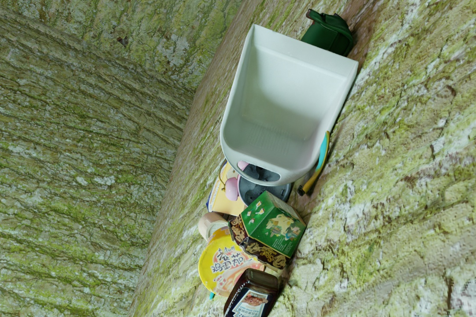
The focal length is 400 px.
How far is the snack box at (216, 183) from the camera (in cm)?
130.8
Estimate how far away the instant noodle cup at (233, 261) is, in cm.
88.9
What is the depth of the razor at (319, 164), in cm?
76.9
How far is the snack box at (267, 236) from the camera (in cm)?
77.7
